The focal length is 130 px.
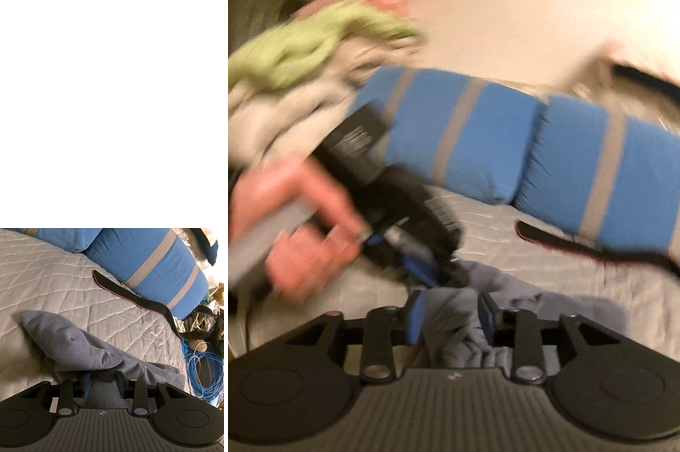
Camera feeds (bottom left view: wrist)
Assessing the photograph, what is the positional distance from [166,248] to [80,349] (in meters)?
0.467

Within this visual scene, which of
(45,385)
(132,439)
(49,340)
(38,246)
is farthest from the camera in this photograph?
(38,246)

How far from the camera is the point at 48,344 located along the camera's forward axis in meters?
0.127

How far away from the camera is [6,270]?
0.503ft

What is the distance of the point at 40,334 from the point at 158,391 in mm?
132

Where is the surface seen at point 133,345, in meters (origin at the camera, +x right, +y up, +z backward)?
(0.052, -0.013, -0.309)

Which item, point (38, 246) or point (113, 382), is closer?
point (113, 382)

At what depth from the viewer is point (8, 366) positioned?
0.363ft

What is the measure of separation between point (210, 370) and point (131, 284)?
61.6cm

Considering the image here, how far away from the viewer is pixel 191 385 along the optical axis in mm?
497

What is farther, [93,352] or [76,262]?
[76,262]

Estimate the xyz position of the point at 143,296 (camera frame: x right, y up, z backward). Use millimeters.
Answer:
(126, 170, -476)

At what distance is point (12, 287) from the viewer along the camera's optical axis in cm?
15.1

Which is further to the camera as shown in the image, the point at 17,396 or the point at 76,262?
the point at 76,262

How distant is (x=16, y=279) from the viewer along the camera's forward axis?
0.533ft

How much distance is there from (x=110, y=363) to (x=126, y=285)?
0.377 m

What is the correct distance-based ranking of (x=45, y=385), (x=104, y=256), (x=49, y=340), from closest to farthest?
(x=45, y=385) → (x=49, y=340) → (x=104, y=256)

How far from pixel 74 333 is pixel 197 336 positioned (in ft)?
2.187

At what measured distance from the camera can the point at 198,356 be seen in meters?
0.578

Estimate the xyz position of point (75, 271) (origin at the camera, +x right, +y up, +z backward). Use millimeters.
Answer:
(-87, 169, -275)

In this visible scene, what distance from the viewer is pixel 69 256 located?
0.288 meters

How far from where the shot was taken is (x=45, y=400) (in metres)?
0.067

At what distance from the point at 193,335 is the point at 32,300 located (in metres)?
0.696
